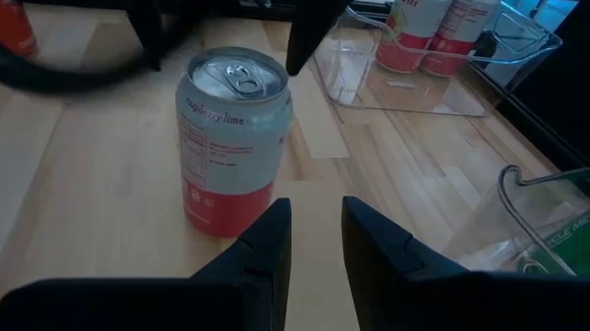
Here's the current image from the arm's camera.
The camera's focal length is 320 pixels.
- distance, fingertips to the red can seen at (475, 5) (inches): 16.3
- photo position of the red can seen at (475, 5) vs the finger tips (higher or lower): higher
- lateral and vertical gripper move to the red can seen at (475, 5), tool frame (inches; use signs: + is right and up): (9.0, 3.6)
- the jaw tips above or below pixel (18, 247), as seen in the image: above
